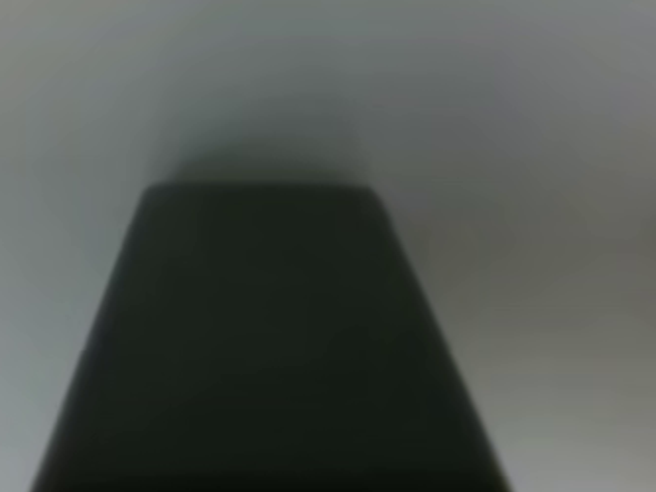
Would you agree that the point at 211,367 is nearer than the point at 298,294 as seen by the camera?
Yes

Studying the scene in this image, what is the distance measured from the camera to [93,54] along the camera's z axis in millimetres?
175

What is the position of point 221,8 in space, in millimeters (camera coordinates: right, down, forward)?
(-15, -34, 174)

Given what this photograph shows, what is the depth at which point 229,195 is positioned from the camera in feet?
0.561

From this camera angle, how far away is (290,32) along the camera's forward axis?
176 mm

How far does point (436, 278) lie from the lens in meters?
0.190

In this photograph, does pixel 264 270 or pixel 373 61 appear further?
pixel 373 61

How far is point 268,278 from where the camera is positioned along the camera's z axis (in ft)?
0.430

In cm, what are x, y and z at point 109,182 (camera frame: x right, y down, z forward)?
(-3.3, -1.0, 18.1)

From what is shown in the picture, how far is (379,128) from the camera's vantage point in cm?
18.2

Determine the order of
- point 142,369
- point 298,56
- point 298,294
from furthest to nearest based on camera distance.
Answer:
1. point 298,56
2. point 298,294
3. point 142,369

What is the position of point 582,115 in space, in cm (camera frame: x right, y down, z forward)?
(3.7, -1.9, 18.3)

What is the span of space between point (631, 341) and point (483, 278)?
0.087ft

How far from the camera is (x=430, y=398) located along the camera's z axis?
100mm

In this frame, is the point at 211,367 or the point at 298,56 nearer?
the point at 211,367

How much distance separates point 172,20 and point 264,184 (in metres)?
0.028

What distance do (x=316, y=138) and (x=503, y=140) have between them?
0.028m

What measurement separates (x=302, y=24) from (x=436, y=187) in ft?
0.105

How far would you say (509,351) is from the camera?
0.638ft

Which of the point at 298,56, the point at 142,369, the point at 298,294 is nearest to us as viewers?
the point at 142,369

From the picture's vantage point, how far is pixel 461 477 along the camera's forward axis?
0.088 metres

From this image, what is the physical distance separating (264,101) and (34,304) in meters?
0.048
